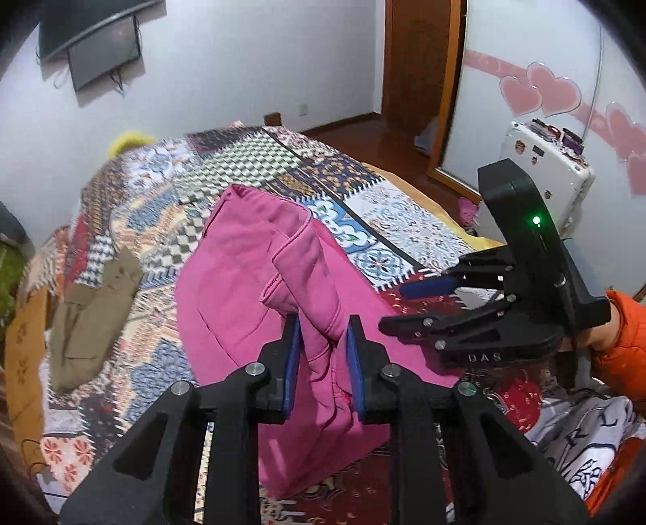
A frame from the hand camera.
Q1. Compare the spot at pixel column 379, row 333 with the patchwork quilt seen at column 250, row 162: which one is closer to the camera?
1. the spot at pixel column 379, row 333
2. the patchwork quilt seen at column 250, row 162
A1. 1

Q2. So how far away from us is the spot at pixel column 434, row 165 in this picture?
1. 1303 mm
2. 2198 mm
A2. 1

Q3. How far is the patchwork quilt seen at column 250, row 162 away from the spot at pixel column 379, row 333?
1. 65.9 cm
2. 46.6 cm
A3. 2

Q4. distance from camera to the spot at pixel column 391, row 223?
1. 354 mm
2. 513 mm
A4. 1

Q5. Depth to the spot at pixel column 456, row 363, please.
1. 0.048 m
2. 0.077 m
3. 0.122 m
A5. 3

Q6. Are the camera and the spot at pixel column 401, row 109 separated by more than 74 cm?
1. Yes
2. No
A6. 1

